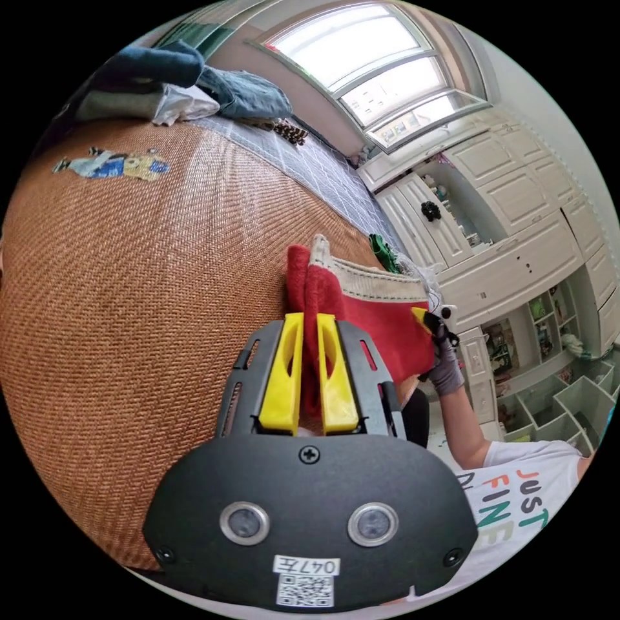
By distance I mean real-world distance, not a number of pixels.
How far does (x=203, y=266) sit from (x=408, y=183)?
257.9cm

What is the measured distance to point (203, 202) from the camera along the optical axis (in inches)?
9.17

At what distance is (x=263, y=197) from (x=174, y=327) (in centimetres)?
36.6

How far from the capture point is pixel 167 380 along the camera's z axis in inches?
5.13

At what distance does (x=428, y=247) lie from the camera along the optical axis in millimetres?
1655

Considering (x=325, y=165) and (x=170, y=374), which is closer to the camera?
(x=170, y=374)

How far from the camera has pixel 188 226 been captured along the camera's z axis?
0.200 m

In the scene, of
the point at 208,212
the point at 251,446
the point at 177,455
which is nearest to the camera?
the point at 251,446

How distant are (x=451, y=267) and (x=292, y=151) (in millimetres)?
1766

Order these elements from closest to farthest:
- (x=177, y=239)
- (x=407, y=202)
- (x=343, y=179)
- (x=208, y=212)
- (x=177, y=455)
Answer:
(x=177, y=455)
(x=177, y=239)
(x=208, y=212)
(x=343, y=179)
(x=407, y=202)

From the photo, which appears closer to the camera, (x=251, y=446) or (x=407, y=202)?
(x=251, y=446)

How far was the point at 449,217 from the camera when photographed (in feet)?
4.783

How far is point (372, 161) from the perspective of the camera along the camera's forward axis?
1.949 m

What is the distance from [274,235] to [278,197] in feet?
0.575

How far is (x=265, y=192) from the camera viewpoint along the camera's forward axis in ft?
1.286

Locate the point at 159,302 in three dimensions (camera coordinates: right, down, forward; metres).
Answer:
(-0.155, -0.013, 0.147)

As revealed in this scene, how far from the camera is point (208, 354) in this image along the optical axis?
0.562ft

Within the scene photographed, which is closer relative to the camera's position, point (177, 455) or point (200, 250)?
point (177, 455)

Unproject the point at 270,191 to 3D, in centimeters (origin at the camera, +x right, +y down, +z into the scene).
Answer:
(-11.0, -32.6, 40.9)

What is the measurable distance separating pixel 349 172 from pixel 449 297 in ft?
6.258

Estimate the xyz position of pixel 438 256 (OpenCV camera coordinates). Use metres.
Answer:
(1.335, -0.623, 1.590)

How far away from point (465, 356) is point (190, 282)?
7.042ft

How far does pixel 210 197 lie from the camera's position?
24.8 cm
